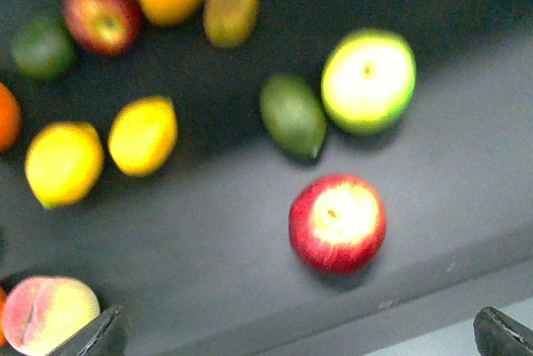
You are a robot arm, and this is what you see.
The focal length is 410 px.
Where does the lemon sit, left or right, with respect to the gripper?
left
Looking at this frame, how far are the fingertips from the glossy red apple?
8.8 inches
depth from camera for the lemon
15.5 inches
